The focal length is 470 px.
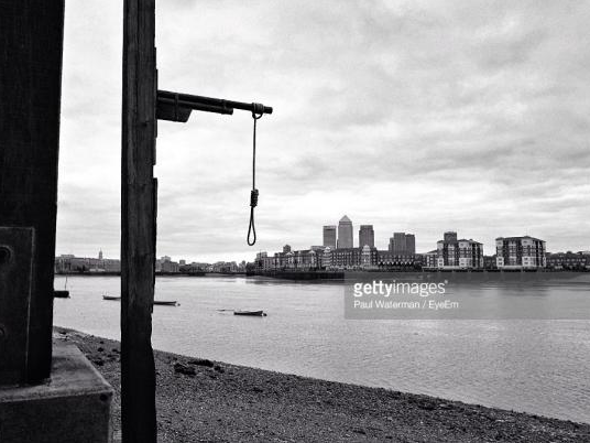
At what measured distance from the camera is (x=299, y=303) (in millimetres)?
66003

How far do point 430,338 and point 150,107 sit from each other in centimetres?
3242

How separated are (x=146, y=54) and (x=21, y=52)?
0.85 meters

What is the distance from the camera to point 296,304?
210ft

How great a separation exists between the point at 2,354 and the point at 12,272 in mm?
324

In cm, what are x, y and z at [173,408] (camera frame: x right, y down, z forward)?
(-250, 383, 954)

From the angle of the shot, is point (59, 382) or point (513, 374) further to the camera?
point (513, 374)

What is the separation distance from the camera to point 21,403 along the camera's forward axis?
5.72 ft

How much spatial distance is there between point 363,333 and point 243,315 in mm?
16372

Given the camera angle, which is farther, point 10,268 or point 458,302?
point 458,302

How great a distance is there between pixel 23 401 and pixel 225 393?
1107 cm

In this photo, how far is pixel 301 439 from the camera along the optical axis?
8306 mm

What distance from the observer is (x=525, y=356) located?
25.8m

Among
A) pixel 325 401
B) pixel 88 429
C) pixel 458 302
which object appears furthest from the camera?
pixel 458 302

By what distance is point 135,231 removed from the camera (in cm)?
261

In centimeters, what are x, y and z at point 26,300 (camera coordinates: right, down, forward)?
(-109, 32, 188)

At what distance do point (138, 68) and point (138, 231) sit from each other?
93 centimetres

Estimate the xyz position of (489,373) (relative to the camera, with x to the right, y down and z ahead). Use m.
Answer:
(8.69, 6.78, 21.35)

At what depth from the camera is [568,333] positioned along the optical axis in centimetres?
3597

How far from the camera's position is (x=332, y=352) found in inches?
1014

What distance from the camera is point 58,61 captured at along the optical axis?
200 cm

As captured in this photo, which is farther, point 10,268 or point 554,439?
point 554,439

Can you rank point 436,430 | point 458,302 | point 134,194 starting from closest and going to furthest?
point 134,194 < point 436,430 < point 458,302
